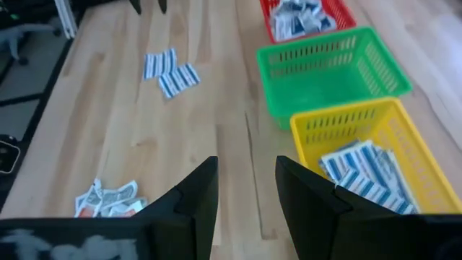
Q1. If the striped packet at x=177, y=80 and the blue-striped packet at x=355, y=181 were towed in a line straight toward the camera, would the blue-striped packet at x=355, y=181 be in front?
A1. yes

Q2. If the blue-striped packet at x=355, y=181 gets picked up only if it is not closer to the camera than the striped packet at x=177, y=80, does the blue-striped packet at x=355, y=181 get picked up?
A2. no

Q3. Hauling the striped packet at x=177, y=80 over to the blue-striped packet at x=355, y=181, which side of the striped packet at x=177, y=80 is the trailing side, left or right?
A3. left

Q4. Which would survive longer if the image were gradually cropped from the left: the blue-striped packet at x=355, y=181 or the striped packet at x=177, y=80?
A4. the blue-striped packet

